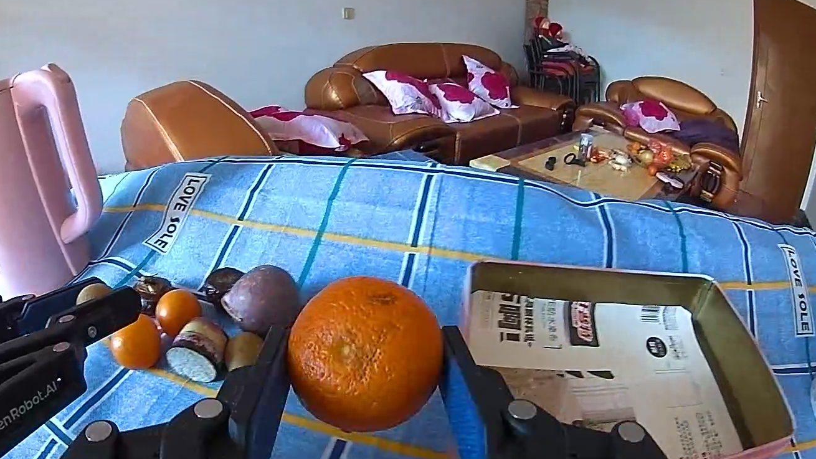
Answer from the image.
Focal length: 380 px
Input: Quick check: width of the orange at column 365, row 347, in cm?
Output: Approx. 4.3 centimetres.
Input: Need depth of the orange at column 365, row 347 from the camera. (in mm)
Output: Approx. 96 millimetres.
